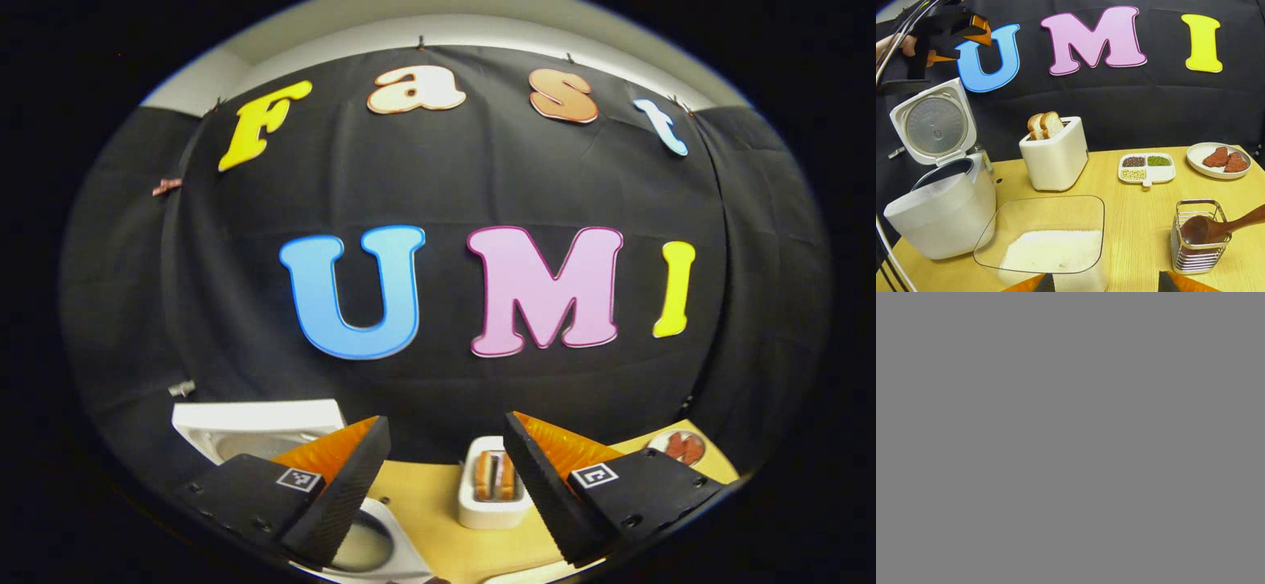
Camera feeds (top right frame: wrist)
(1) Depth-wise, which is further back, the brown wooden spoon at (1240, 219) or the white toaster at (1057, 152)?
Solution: white toaster
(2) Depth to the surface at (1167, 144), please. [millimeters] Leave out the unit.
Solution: 817
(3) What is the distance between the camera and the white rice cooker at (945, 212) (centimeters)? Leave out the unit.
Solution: 33.6
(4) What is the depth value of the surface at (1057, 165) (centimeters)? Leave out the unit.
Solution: 53.3
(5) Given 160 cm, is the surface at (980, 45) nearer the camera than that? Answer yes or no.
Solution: yes
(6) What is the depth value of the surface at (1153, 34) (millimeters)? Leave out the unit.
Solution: 650
